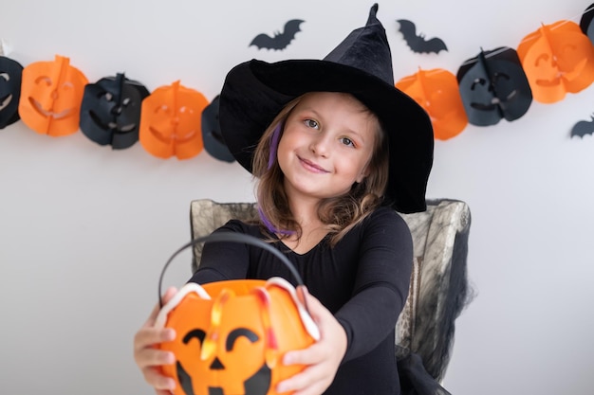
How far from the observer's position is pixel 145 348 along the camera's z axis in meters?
0.72

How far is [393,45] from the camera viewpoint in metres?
1.58

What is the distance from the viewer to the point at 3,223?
1799 millimetres

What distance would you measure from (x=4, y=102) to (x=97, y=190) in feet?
1.07

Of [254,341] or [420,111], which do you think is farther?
[420,111]

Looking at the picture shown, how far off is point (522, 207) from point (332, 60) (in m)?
0.77

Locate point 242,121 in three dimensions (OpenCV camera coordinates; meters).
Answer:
(-0.11, -0.15, 1.25)

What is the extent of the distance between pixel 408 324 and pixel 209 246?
44 cm

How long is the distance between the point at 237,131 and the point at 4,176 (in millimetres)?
861

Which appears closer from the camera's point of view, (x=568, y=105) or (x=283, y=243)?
(x=283, y=243)

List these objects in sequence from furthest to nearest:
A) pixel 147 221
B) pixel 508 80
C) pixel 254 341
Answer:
pixel 147 221
pixel 508 80
pixel 254 341

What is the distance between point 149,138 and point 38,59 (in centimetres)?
39

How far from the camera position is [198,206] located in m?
1.35

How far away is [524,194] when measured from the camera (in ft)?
5.20

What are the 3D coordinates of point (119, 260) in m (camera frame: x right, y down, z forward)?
(-0.50, 0.17, 1.78)

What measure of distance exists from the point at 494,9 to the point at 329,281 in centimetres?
83

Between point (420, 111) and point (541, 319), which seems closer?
point (420, 111)

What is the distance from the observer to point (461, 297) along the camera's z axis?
130 centimetres

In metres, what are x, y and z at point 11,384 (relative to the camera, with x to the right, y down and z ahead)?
(-0.84, 0.55, 1.87)

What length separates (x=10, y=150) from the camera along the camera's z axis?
1.75 meters

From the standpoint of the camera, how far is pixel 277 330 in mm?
666

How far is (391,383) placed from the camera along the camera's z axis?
113 cm

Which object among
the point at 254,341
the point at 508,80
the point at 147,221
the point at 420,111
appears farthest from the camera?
the point at 147,221
